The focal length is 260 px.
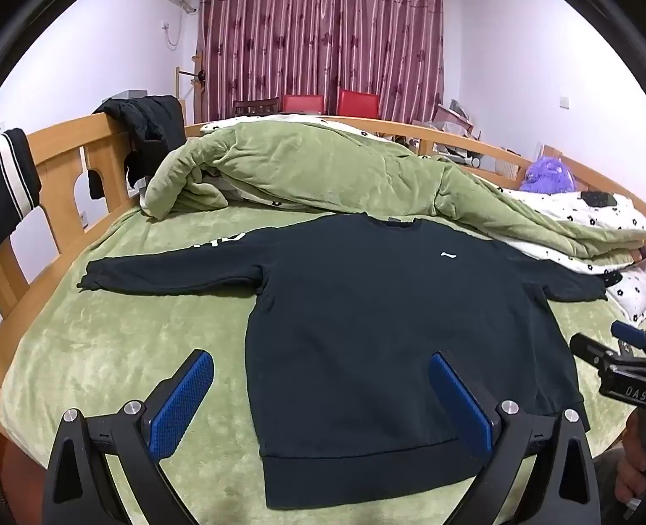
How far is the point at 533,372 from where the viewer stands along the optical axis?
0.27 m

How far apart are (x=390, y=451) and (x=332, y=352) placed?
0.15 m

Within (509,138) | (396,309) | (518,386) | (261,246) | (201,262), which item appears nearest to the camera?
(518,386)

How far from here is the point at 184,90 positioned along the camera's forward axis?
1878mm

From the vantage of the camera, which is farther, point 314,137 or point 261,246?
point 314,137

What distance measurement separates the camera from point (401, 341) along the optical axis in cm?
33.5

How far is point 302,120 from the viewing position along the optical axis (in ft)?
2.77

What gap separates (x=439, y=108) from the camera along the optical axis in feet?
6.46

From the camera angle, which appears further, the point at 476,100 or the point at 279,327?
the point at 476,100

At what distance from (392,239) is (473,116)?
221.1 centimetres

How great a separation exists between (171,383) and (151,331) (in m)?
0.33

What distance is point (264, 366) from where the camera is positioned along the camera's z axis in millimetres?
294

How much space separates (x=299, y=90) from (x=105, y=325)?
2.34 meters

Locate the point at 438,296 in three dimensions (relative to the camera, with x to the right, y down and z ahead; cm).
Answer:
(20.5, 5.7, 42.4)

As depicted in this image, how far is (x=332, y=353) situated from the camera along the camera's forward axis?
0.32 metres

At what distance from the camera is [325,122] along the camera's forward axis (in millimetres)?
890

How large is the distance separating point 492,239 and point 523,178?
851mm

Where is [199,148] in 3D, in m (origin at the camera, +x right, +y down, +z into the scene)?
(-0.342, -0.324, 0.612)

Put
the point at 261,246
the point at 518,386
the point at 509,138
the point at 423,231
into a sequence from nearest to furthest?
the point at 518,386 → the point at 261,246 → the point at 423,231 → the point at 509,138

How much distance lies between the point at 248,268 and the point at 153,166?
0.61 m

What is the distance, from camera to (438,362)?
3.76 inches

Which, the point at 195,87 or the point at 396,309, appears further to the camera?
the point at 195,87

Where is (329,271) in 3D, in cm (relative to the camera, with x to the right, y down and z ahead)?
(1.1, 1.6, 46.3)
